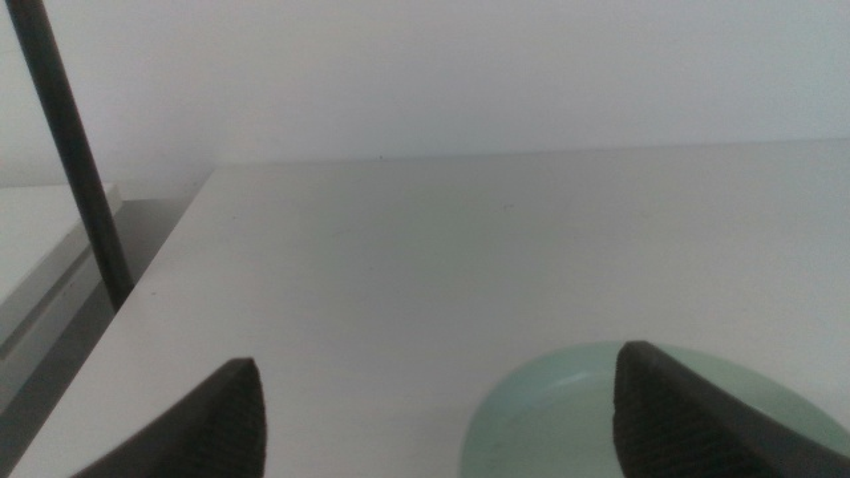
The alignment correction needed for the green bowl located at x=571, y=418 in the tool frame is 73 millimeters to the right and 128 millimeters down.
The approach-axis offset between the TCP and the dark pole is 272 millimeters.
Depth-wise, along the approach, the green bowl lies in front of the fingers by 161 millimeters.
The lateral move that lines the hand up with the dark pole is 222 millimeters to the left.
